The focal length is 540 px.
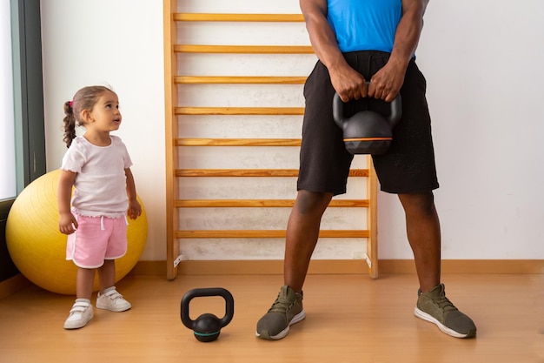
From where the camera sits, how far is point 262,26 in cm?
285

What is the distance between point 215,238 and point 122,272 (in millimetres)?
523

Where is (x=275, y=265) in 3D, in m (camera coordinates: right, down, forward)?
(0.02, 0.44, 2.87)

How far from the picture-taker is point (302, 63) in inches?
113

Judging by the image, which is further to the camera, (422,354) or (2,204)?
(2,204)

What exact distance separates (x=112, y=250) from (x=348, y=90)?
47.1 inches

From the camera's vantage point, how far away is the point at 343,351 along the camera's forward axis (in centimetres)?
176

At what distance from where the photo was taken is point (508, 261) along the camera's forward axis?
2865 millimetres

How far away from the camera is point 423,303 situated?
2037 millimetres

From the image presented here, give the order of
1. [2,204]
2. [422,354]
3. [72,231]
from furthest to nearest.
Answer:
[2,204] > [72,231] > [422,354]

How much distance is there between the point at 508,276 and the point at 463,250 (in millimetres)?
255

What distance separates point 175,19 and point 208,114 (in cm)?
51

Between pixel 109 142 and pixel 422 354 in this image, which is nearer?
pixel 422 354

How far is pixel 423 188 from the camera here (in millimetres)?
1878

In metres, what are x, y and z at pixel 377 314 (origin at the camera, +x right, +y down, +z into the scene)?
(0.42, 0.53, 2.15)

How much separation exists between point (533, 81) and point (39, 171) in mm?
2636

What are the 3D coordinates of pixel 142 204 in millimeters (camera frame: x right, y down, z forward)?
(-658, 115, 2748)

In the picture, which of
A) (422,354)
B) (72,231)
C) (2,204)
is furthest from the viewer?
(2,204)

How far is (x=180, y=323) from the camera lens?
2068 mm

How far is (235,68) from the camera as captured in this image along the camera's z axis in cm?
285

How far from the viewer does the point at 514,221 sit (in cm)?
287

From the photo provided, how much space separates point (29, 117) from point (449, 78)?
219 centimetres

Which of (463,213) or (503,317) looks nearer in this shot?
(503,317)
